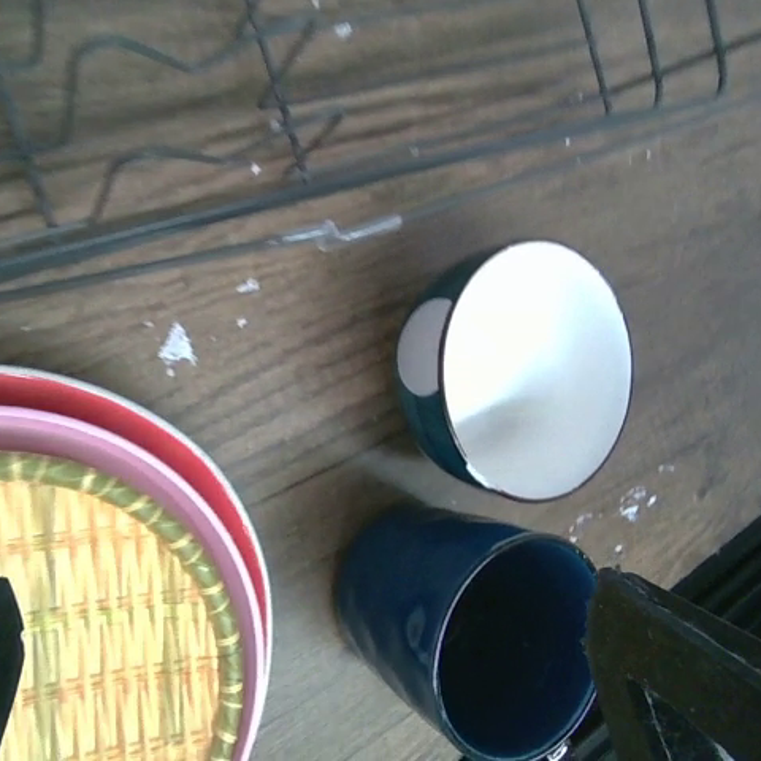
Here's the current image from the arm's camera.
Which way, left or right, is the correct direction to pan the camera to centre the dish rack near (16, 149)?

left

In photo terms, if a rope tied to the woven plate near (132, 673) is pulled leftwards, does the woven plate near (132, 673) move away from the centre or toward the centre?

away from the centre

Suppose the mug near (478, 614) were carried across to the other side of the gripper. Would the gripper then be to the right of it, as the camera sees it?

yes

